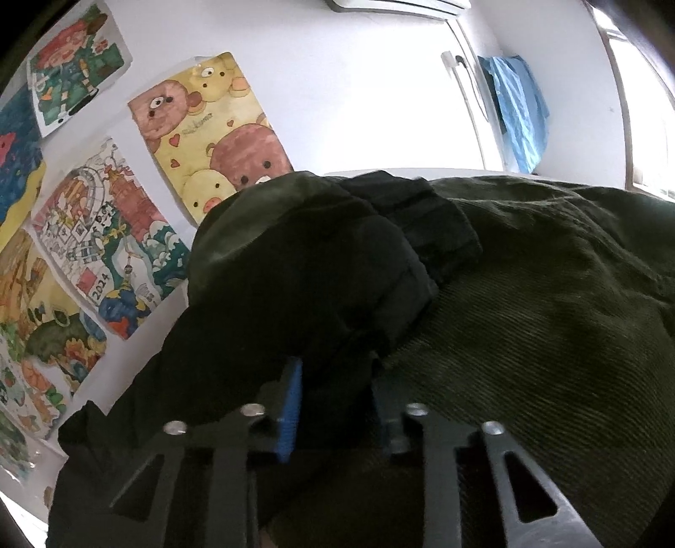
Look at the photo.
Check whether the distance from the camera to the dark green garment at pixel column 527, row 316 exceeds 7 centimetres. Yes.
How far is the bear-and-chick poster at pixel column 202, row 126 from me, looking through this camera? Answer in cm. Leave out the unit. 40.9
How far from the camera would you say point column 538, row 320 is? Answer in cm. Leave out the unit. 10.2
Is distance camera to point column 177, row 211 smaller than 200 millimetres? No.
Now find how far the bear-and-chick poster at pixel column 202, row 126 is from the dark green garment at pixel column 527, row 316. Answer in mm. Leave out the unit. 600
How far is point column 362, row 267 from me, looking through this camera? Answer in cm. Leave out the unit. 12.7
